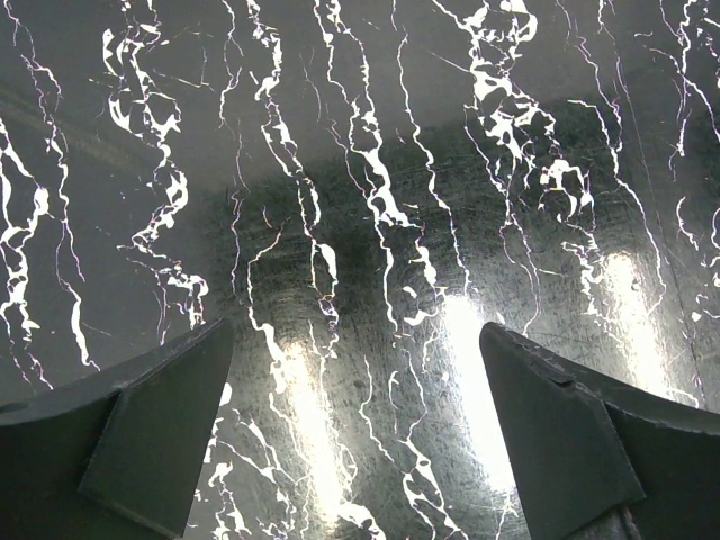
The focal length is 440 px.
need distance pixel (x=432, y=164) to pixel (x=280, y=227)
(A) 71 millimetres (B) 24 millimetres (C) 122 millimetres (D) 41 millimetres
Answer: C
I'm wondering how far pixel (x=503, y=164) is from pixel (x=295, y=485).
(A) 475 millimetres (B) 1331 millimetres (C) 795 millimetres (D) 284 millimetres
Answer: D
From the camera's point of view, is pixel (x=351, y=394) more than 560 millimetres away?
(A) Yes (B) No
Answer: B
